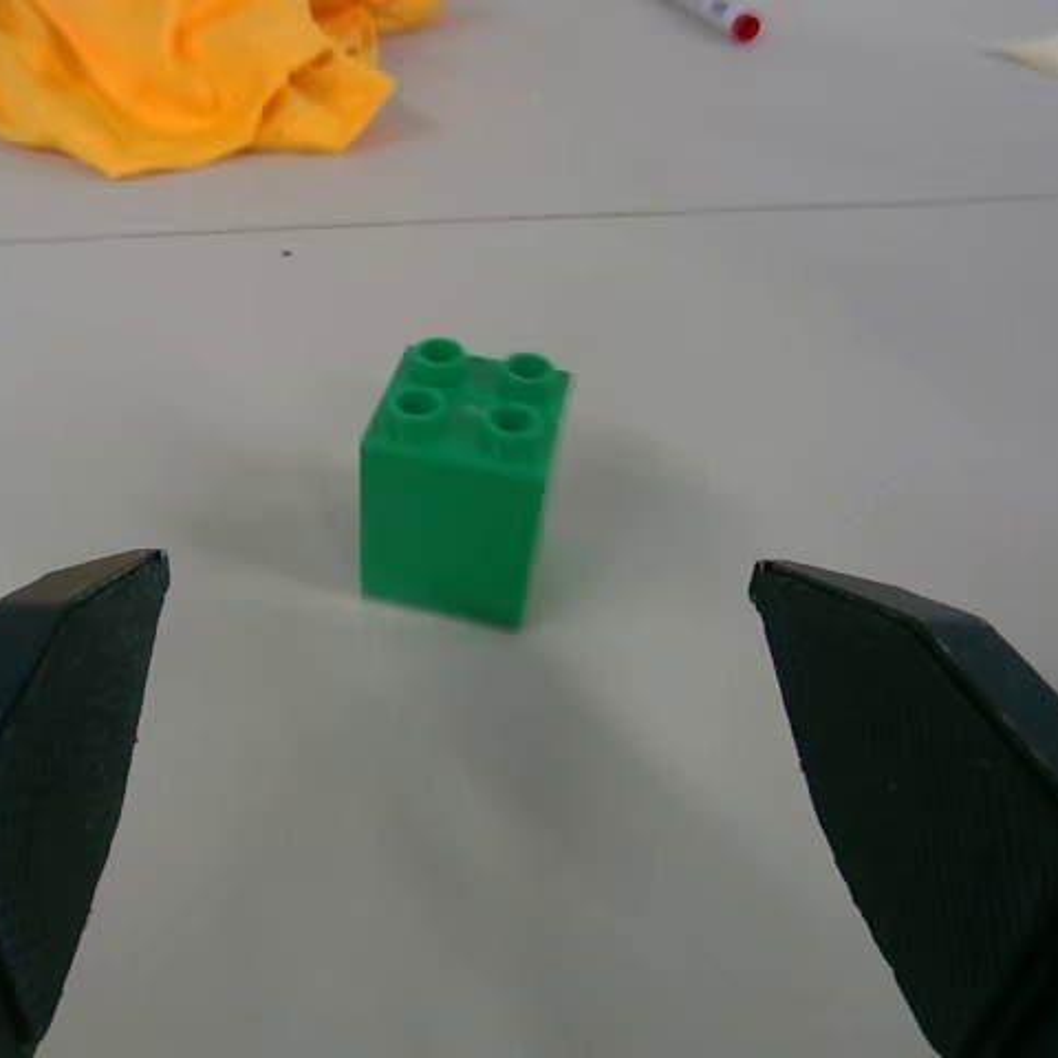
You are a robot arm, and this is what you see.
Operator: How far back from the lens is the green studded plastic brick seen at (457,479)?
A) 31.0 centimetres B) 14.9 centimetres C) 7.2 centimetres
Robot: B
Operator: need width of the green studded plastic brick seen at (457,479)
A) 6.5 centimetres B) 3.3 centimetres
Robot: B
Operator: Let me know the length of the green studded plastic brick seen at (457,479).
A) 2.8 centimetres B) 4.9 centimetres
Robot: B
